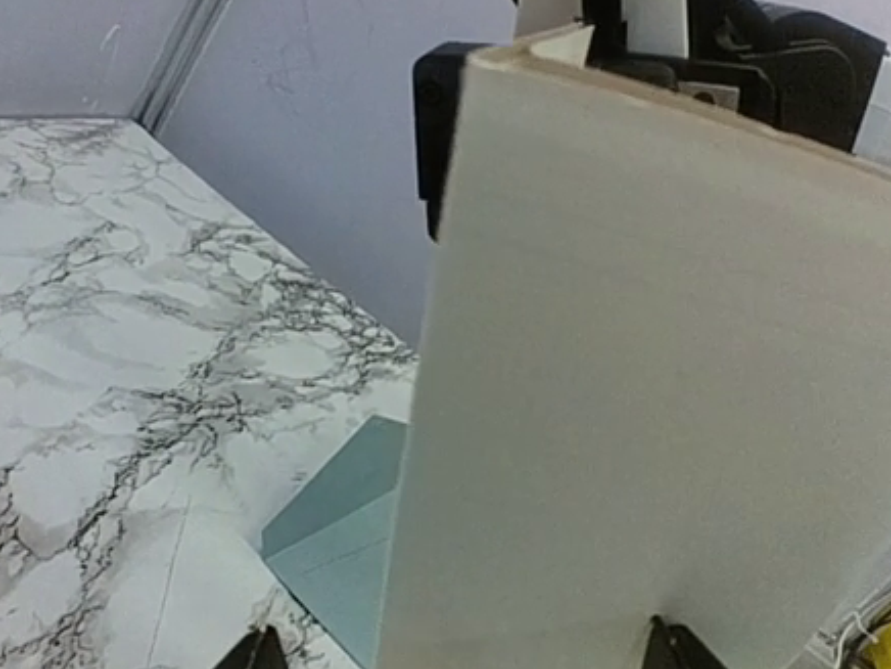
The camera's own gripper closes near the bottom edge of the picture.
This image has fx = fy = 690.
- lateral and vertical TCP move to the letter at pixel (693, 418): Right 1.1 inches and up 1.6 inches
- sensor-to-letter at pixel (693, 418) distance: 3.2 inches
